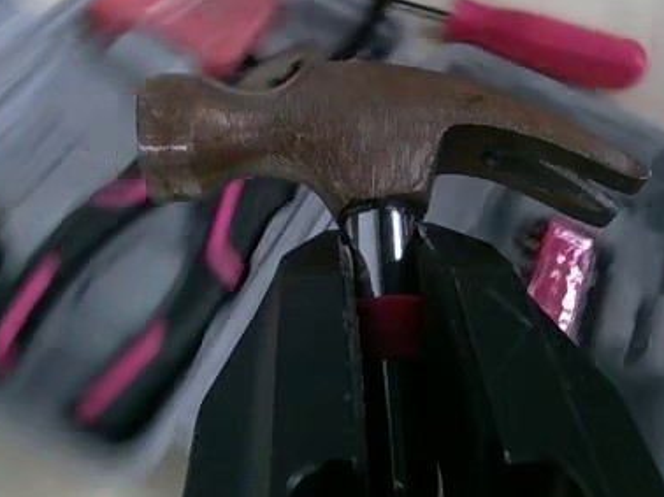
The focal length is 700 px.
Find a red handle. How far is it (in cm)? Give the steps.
Position in the image: (557, 48)
Edge pixels: (449, 19), (643, 73)
Size in pixels = sqrt((643 - 449)**2 + (73 - 19)**2) = 201 px
Physical size ~ 8.4 cm
Distance from the camera = focal length * physical size / size in pixels = 700 * 8.4 / 201 = 29.3 cm
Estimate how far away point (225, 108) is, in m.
0.104
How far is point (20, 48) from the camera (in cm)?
23.6
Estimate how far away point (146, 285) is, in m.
0.197
